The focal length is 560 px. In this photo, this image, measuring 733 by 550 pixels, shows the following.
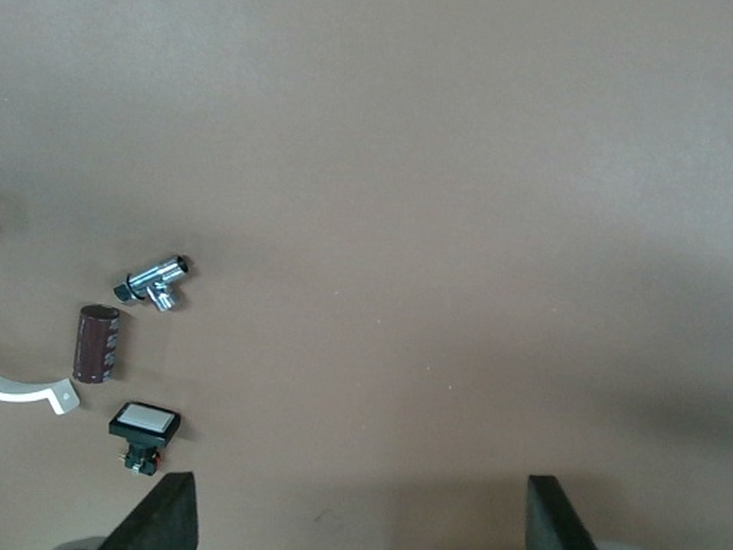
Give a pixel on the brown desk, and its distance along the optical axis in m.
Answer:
[508,157], 0.434 m

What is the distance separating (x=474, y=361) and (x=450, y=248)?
0.100m

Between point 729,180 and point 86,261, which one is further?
point 86,261

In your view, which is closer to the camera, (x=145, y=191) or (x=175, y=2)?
(x=175, y=2)

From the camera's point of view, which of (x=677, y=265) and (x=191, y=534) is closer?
(x=191, y=534)

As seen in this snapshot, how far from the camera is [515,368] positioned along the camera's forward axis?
472 mm

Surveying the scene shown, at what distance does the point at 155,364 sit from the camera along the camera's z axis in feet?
1.628

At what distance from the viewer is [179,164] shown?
1.494 ft

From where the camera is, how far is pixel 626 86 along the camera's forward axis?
41.5cm

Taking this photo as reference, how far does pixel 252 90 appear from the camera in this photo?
43.8 centimetres

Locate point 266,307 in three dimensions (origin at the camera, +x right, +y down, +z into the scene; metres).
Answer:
(-0.083, 0.028, 0.477)

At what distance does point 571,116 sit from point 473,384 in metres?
0.231

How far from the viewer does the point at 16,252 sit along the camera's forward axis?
0.483 metres

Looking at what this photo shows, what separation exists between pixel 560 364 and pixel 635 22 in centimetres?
27.1

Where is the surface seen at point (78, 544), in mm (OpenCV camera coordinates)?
(-272, 256, 532)

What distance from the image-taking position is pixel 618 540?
0.503m

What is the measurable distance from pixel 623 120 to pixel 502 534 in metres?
0.379

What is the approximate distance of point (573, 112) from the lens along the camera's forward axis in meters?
0.423
